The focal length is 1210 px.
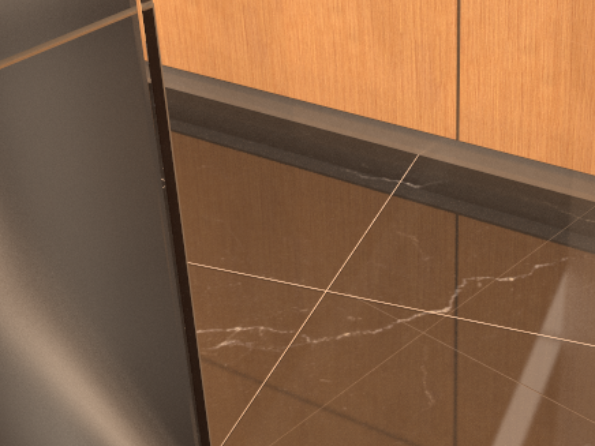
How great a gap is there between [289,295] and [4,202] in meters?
0.39

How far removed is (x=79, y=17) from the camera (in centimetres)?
147

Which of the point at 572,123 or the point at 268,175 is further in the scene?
the point at 268,175

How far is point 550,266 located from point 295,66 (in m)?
0.37

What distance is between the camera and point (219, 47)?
1.47 metres

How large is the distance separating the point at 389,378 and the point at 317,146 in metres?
0.34

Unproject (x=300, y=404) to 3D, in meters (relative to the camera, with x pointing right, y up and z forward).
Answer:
(0.00, -0.26, 1.72)

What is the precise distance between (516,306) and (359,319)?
0.79ft

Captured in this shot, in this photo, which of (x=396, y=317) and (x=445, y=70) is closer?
(x=445, y=70)

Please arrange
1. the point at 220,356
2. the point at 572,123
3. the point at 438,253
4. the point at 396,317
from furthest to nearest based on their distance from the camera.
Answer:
the point at 220,356, the point at 396,317, the point at 438,253, the point at 572,123

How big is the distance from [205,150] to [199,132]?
0.03 meters

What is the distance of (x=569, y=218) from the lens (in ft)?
4.25

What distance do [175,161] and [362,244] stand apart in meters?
0.30

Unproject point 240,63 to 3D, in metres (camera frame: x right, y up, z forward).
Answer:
(-0.07, 0.19, 1.46)

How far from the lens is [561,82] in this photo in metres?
1.22

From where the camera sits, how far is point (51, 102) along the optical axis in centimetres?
148

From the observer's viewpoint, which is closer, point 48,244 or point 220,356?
point 48,244

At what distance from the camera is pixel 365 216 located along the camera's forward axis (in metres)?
1.47

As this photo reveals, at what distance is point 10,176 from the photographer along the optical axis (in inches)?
58.2

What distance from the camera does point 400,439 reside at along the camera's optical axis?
64.3 inches

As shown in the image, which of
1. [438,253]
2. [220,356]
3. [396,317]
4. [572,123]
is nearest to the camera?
[572,123]

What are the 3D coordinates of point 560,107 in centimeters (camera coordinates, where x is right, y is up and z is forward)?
(27, 12, 123)

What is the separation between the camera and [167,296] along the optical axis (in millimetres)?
1758
